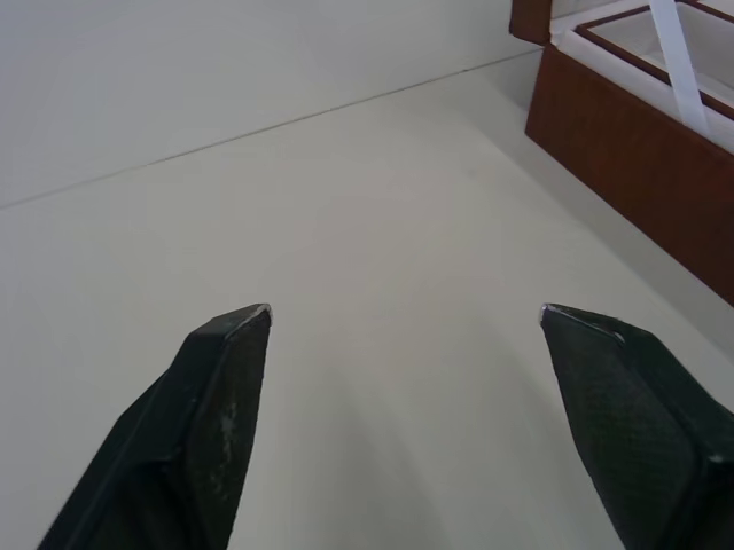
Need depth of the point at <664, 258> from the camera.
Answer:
I'd say 198 millimeters.
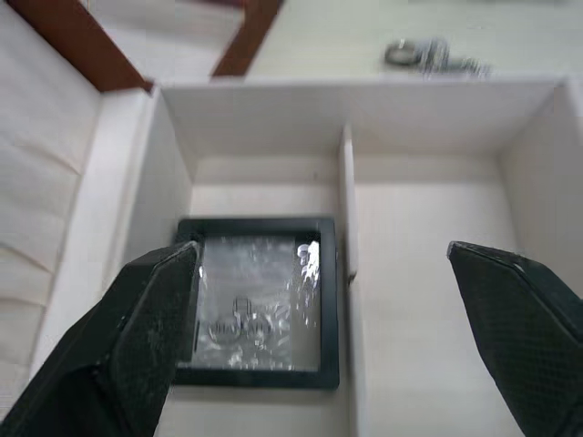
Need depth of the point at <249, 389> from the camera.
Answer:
I'd say 148 millimeters.
